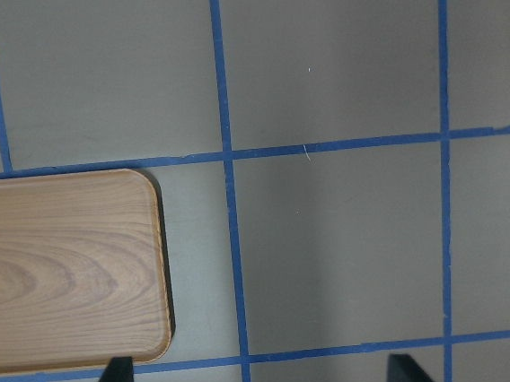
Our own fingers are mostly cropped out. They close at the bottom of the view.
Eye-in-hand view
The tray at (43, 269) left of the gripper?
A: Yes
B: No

A

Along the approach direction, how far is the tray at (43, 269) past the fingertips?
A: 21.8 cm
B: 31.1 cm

B

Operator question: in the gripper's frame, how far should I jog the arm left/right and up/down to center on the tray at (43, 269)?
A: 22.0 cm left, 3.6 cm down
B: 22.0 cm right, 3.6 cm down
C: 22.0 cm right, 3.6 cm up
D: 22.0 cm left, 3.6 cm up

A

